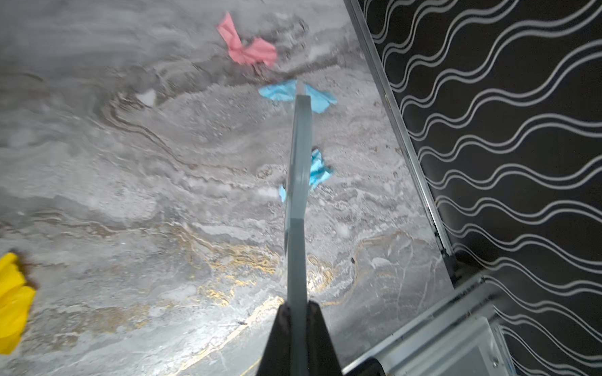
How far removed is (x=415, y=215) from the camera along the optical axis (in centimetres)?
33.9

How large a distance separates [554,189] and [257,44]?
35.4 cm

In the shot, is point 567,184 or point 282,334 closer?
point 282,334

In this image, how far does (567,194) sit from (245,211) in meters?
0.33

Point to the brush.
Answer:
(298, 166)

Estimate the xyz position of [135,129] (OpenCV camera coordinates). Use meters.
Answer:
(-0.194, -0.064, 0.262)

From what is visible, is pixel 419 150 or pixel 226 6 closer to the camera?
pixel 226 6

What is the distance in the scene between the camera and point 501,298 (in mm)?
346

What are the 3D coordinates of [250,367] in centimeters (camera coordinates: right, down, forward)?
(-6.3, 20.8, 28.1)

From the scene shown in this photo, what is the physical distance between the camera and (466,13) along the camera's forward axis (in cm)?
24.4

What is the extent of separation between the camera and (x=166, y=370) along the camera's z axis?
10.26 inches

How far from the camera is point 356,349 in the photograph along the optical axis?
12.29 inches

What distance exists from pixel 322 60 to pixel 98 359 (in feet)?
1.42

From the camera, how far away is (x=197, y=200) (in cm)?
27.4

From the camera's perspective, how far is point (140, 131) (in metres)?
0.26

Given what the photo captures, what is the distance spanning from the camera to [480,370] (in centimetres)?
35.2

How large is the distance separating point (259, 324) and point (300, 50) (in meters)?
0.34

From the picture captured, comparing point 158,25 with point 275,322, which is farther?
point 158,25
